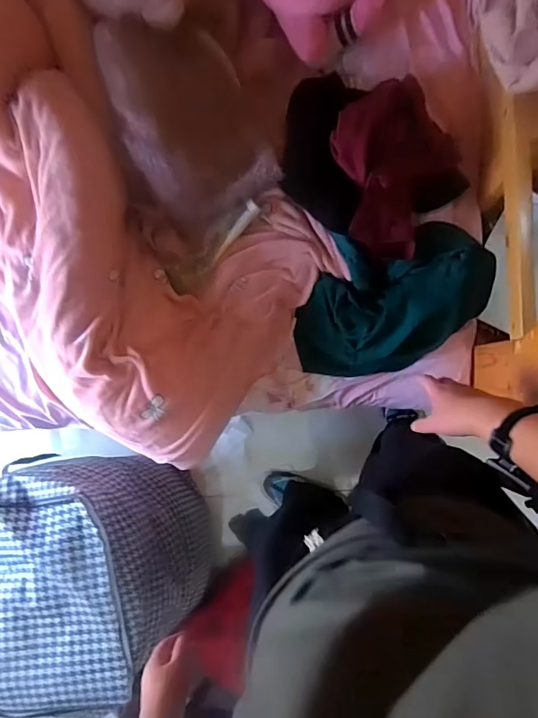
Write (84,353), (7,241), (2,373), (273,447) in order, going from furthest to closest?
(273,447), (2,373), (7,241), (84,353)

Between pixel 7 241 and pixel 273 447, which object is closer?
pixel 7 241

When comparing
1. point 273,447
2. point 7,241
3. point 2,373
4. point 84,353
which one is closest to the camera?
point 84,353

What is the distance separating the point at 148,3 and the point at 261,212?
0.43 m

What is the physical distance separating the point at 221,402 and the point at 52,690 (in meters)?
0.75

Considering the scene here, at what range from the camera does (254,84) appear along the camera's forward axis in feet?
3.48

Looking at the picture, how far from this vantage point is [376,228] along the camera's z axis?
3.049 ft

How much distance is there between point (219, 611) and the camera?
1.28 metres

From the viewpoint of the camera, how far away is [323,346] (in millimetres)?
1027

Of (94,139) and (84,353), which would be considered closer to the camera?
(84,353)

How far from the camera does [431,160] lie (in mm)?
940

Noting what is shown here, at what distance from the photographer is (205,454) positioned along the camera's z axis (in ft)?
3.60

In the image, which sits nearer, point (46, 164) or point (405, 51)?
point (46, 164)

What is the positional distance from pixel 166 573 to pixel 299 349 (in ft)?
2.22

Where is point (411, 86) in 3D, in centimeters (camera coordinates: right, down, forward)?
(27.3, -50.5, 94.2)

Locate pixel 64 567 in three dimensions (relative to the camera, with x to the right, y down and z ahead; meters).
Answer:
(-0.454, 0.468, 0.965)

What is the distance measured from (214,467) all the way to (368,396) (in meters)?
0.69

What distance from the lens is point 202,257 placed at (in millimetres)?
1052

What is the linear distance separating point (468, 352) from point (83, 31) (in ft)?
3.35

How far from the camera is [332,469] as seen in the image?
1412mm

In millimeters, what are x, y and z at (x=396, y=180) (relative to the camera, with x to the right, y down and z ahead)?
(242, -326, 910)

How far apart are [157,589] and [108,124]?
1066 mm

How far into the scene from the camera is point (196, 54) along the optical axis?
1026 mm
